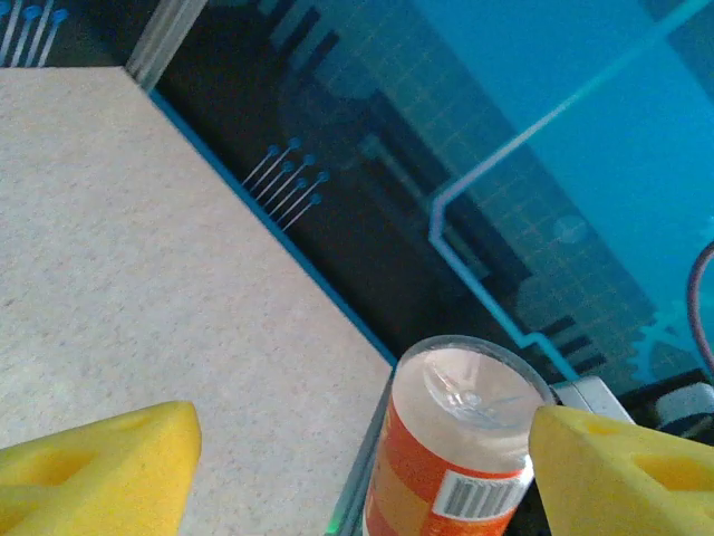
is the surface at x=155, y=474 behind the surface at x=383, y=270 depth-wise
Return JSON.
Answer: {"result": false}
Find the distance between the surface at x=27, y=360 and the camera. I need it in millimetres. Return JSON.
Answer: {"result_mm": 399}
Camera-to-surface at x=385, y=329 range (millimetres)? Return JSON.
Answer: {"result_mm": 821}
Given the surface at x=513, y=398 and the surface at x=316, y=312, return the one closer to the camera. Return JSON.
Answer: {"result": "surface at x=513, y=398"}
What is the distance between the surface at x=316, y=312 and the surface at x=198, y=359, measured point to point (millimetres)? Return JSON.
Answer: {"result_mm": 244}
